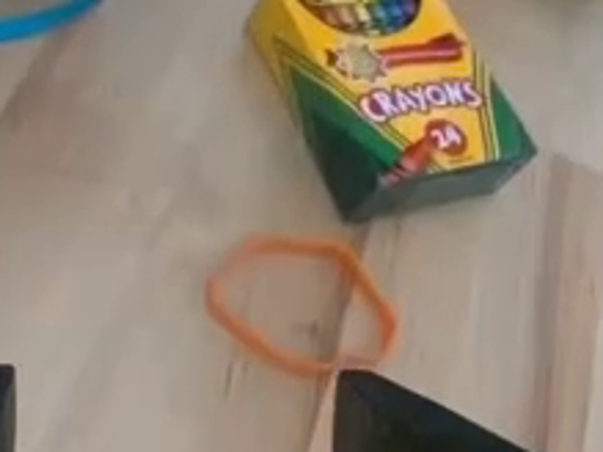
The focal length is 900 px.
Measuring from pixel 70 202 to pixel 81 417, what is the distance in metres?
0.075

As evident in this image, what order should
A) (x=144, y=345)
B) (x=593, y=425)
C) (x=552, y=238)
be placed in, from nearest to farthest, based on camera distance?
(x=144, y=345) < (x=593, y=425) < (x=552, y=238)

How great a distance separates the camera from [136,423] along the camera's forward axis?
0.268 metres

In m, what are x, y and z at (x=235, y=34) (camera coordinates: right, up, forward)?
(-0.028, 0.076, 0.362)

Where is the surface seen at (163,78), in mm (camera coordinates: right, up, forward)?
(-53, 56, 337)

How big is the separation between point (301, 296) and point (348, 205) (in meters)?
0.040

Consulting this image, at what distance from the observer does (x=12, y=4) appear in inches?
12.83

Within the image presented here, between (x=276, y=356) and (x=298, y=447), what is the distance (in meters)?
0.030

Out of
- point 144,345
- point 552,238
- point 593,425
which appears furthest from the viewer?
point 552,238

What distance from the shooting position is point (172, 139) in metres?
0.325

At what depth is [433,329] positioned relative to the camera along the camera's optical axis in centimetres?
33.0

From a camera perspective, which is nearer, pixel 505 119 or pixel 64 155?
pixel 64 155

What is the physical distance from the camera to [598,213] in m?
0.390

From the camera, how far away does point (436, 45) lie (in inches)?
14.31

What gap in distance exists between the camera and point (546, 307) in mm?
355

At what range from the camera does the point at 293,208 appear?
0.331 m

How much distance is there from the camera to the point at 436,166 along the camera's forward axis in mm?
330

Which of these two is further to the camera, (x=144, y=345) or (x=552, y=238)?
(x=552, y=238)

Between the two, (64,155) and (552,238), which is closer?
(64,155)

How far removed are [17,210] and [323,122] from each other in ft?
0.382

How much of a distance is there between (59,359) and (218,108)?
0.394 feet

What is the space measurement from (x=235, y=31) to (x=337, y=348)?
0.136 metres

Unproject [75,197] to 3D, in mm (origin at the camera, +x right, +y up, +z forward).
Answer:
(-77, 10, 297)
